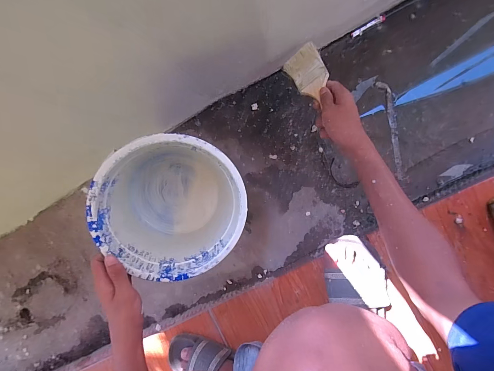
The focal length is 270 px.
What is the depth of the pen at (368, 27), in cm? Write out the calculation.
Edge pixels: (350, 36), (385, 16)
Real size across the view ≈ 8.5 cm
Size in pixels = √((385 − 350)² + (36 − 16)²) = 40 px
Depth = focal length × real size / size in pixels = 270 × 8.5 / 40 = 57.4 cm
